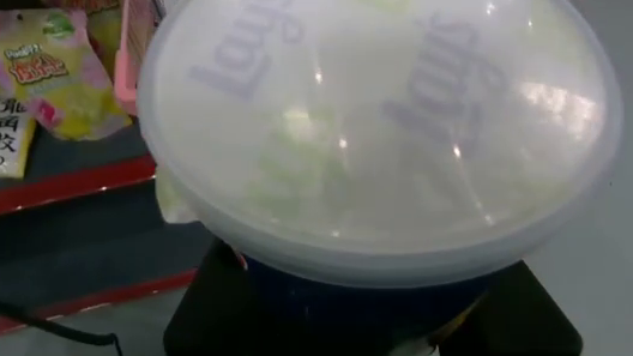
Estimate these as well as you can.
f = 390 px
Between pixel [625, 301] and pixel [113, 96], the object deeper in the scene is pixel [625, 301].
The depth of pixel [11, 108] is 0.649 metres.
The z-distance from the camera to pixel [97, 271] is 0.951 metres.
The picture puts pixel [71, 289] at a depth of 0.932 metres.
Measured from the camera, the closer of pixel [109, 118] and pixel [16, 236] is pixel [109, 118].
